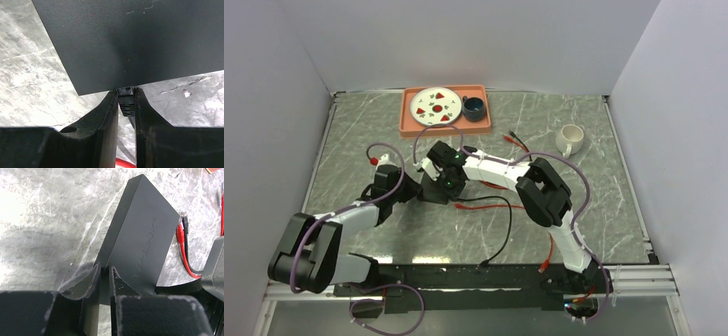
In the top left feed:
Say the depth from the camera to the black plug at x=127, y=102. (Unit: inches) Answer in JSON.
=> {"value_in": 5.3}
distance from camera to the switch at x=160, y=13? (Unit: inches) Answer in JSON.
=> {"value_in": 3.7}
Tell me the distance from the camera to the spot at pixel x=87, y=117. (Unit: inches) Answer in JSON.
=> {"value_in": 3.6}
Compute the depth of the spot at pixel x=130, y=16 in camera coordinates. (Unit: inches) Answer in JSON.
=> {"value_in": 3.8}
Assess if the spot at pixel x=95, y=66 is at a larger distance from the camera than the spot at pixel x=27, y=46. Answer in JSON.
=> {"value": false}
